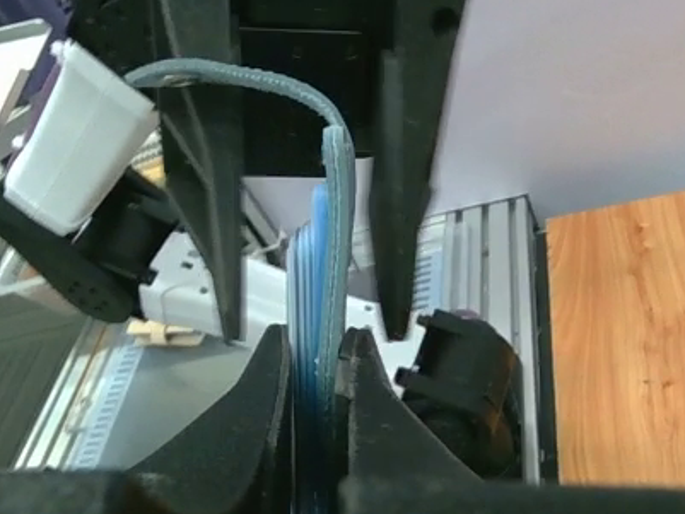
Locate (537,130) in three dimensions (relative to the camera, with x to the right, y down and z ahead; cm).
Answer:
(19.4, -12.6, 72.6)

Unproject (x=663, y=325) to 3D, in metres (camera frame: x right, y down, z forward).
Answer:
(0.267, 0.057, 0.606)

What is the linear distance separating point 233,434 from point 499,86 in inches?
25.76

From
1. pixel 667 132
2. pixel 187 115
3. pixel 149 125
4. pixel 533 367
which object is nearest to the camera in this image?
pixel 187 115

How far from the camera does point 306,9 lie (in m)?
0.20

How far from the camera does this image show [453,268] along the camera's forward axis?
758 mm

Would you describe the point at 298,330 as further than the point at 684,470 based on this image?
No

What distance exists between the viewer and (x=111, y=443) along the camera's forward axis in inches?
31.37

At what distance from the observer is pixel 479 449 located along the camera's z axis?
1.590ft

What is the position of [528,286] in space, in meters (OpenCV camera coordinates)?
(0.178, 0.027, 0.698)

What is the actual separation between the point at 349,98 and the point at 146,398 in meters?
0.68

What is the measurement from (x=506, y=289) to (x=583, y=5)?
266mm

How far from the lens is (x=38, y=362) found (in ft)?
8.21

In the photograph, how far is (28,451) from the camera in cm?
84.5

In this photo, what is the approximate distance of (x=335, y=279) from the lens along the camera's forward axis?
0.400 feet

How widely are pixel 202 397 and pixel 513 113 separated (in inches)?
17.14

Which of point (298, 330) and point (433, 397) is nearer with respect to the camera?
point (298, 330)

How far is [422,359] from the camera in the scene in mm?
502

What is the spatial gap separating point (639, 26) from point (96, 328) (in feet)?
2.39

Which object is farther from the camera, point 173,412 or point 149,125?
point 173,412

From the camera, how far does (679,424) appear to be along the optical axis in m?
0.54

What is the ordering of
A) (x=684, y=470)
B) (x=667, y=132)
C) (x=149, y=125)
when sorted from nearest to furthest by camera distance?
1. (x=149, y=125)
2. (x=684, y=470)
3. (x=667, y=132)

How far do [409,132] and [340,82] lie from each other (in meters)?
0.04
